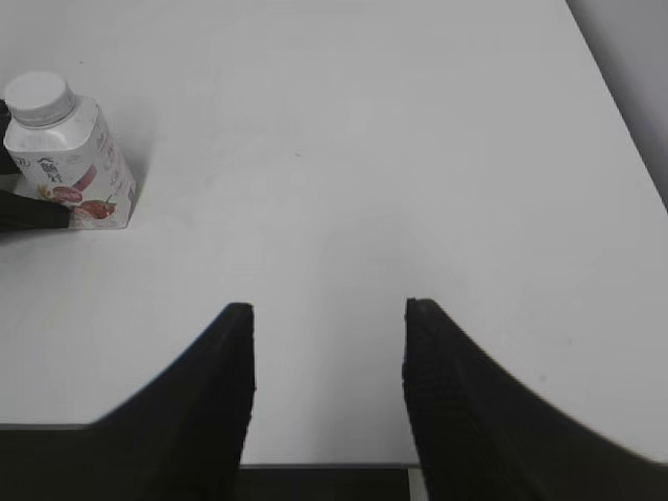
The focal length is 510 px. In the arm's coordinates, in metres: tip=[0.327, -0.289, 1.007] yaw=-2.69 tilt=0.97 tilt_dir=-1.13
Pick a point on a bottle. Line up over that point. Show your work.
Bottle: pixel (73, 172)
Going straight down, the gripper lands at: (321, 469)
Offset right in the image ≈ -0.172 m
Offset up in the image ≈ 0.184 m
Image right, in the arm's axes = (cos(yaw), sin(yaw)) = (cos(-2.69), sin(-2.69)) = (-0.900, -0.436)
Image up, in the arm's axes = (-sin(yaw), cos(yaw)) = (0.436, -0.900)
Move = offset right × image right + offset up × image up = -0.172 × (-0.900, -0.436) + 0.184 × (0.436, -0.900) = (0.235, -0.091) m
Goal = tip + move = (0.327, -0.289) + (0.235, -0.091) = (0.562, -0.380) m
Distance to move = √(0.235² + (-0.091)²) = 0.252 m
Already lined up (within 0.02 m)? 0.252 ≥ 0.02, so no
